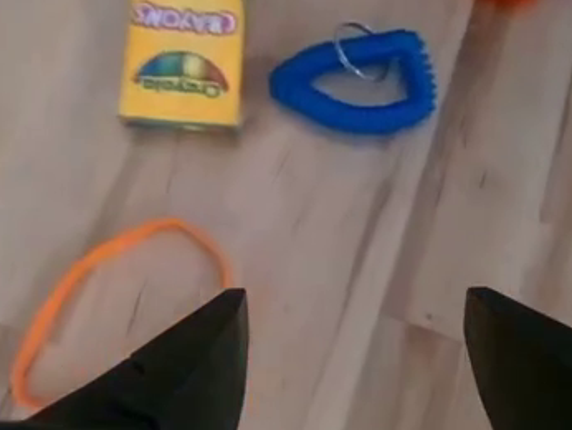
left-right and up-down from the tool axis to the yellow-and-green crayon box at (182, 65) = 2.1 in to the left / 1.6 in up
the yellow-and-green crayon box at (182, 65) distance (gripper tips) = 4.2 in
